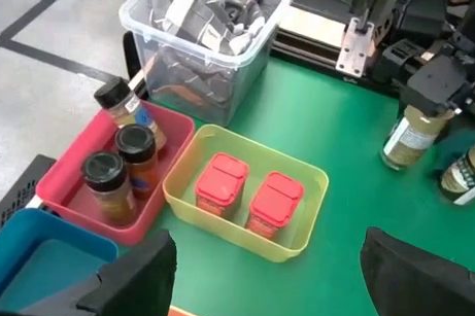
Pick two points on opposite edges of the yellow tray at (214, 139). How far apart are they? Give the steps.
True size ≈ 13.4 cm
Opposite edges: (224, 238), (265, 147)
Size in the image = √((265 - 224)² + (238 - 147)²) = 100 px
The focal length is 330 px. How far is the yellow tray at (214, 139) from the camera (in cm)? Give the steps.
Distance = focal length · true size / size in the image = 330 · 13.4 / 100 = 44.2 cm
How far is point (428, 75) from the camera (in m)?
0.378
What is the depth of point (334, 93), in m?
0.617
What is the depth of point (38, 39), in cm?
178.6
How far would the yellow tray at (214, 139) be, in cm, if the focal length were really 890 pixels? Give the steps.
Distance = focal length · true size / size in the image = 890 · 13.4 / 100 = 119.3 cm
